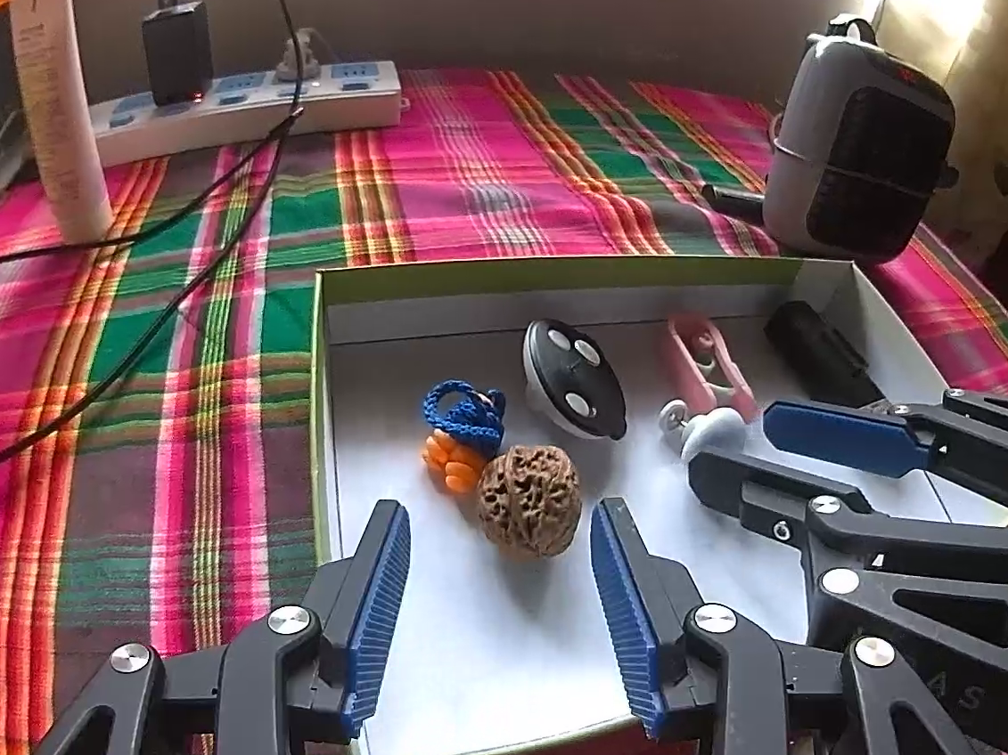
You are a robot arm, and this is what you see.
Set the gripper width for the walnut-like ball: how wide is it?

27 millimeters

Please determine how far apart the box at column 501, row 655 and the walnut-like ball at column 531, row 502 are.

43 millimeters

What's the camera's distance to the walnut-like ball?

137 millimeters

